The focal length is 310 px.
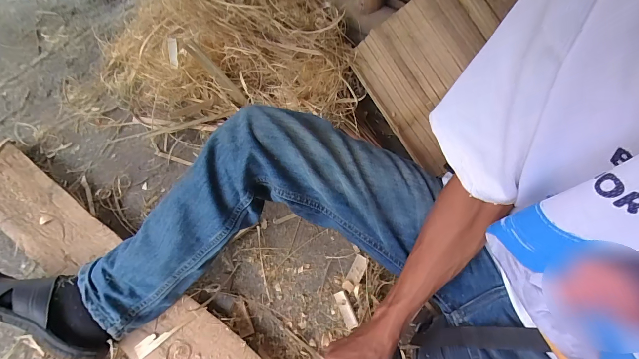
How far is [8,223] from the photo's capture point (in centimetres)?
60.7

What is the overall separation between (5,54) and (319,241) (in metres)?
1.185

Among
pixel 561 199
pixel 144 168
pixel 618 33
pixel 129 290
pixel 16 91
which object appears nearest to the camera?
pixel 618 33

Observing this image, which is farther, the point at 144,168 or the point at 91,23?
the point at 91,23

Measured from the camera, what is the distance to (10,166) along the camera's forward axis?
0.672m

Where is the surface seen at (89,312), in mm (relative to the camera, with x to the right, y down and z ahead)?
(-372, 215, 494)

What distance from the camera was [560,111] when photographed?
226 mm

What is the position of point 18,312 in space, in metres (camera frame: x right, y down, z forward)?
(-0.465, 0.205, 0.471)

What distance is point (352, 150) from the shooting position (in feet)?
1.462

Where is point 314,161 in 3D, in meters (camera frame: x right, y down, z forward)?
(-0.007, -0.026, 0.432)

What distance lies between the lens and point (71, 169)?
0.738 metres

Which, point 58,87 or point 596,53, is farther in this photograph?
point 58,87

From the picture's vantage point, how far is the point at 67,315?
48.8 cm

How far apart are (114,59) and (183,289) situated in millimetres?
715

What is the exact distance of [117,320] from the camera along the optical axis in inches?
19.58

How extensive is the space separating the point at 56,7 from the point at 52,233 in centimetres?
95.1

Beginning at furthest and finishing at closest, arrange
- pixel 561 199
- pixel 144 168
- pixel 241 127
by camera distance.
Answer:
pixel 144 168 > pixel 241 127 > pixel 561 199

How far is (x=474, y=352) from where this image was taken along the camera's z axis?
365 mm

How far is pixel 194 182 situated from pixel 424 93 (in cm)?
51.0

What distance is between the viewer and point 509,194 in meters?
0.317

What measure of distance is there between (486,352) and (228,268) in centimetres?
47.7

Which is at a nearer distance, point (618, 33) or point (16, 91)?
point (618, 33)

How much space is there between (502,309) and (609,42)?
0.301 metres
